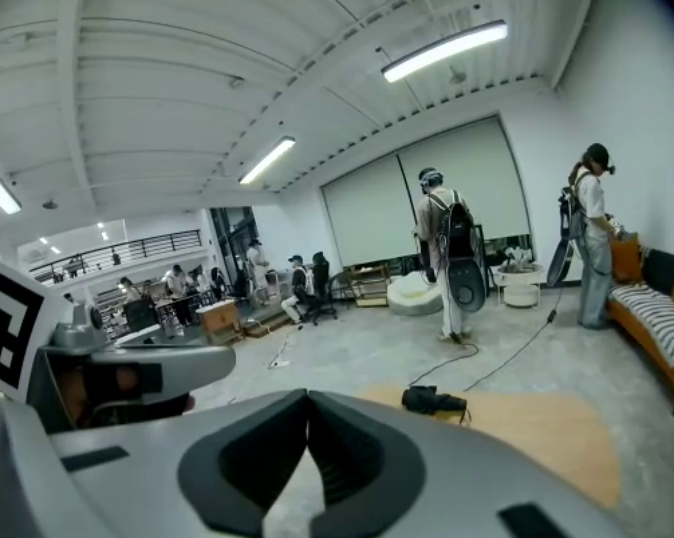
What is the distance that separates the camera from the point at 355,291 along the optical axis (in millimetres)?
3895

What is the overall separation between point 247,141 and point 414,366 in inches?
125.60

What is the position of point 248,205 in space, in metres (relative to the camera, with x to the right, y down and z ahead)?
(-1.805, -1.364, 3.922)

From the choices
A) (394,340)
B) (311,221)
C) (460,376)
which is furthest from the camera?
(311,221)

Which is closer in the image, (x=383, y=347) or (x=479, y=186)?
(x=383, y=347)

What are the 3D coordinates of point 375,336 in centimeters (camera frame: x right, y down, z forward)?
(47.2, 79.4, 230.7)

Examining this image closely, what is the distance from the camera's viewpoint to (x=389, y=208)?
3.620 metres

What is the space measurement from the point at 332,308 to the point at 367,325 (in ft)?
3.621

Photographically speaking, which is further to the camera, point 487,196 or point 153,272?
point 153,272

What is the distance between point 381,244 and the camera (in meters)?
3.827

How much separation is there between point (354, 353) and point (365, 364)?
25.5 cm

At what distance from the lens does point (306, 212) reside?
4.365 m

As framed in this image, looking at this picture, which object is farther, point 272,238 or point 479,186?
point 272,238

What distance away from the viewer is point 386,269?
3405 millimetres

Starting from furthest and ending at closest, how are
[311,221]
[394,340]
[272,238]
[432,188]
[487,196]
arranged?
1. [272,238]
2. [311,221]
3. [487,196]
4. [394,340]
5. [432,188]

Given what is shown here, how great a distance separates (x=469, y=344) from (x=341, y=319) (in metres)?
1.962

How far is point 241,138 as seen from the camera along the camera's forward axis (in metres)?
2.208

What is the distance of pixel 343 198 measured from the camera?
13.357 ft

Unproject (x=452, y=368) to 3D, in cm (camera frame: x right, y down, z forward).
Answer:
(92.8, 75.5, 138.6)

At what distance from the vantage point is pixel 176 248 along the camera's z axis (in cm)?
613.1

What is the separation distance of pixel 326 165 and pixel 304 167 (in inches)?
16.56

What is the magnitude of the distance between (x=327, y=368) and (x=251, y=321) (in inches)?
86.92

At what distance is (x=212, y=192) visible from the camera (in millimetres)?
3269
